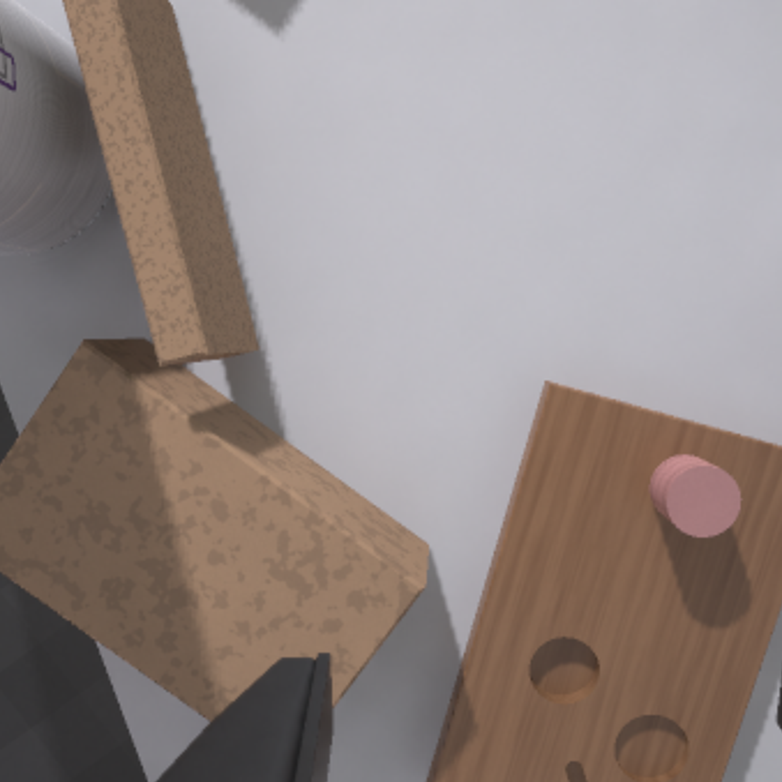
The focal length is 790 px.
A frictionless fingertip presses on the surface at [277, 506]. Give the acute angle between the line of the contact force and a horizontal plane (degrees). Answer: ~90°
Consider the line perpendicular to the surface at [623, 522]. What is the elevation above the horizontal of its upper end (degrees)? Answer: ~90°
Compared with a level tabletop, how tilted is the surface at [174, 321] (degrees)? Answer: ~0°
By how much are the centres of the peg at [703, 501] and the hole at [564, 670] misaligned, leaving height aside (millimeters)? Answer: ~51 millimeters
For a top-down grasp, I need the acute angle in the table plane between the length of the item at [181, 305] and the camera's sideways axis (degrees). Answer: ~77°
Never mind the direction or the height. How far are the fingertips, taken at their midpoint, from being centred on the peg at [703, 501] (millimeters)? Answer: ~41 millimeters
